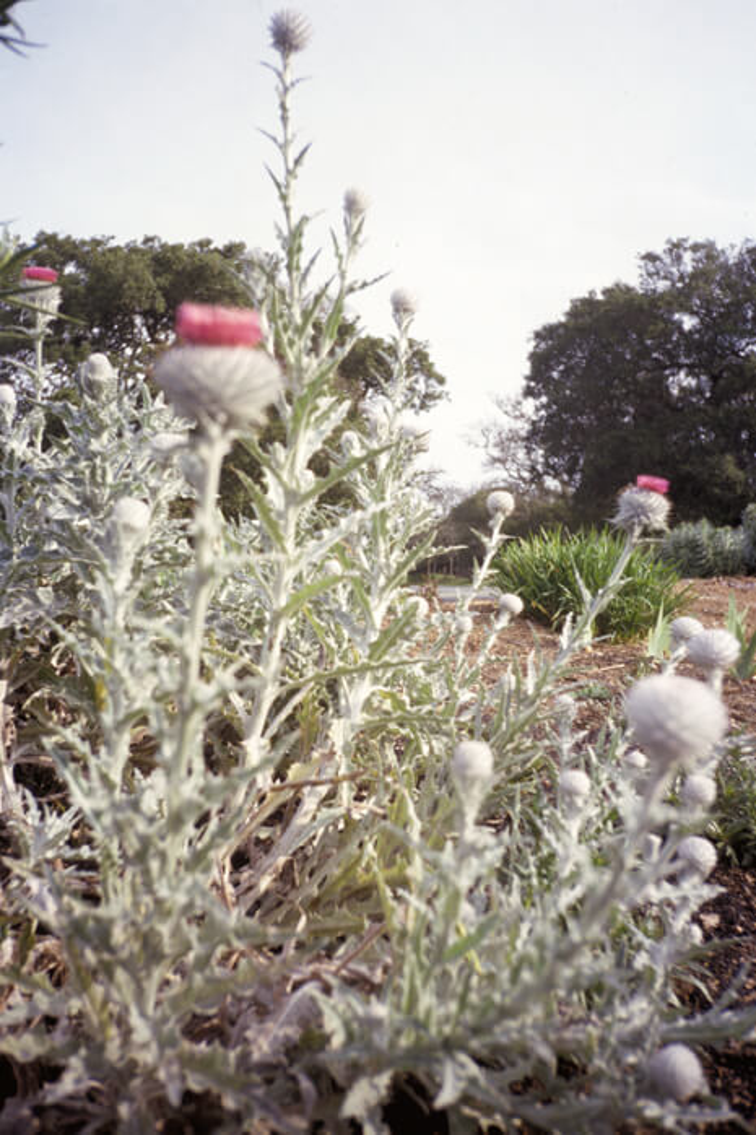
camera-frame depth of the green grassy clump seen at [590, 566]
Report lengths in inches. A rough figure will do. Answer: 156
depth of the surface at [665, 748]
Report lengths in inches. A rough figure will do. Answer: 23
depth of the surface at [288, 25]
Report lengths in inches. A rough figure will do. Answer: 36
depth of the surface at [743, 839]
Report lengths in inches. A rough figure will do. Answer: 55
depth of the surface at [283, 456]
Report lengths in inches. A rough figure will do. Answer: 35
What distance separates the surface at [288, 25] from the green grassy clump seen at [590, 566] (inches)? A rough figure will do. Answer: 130
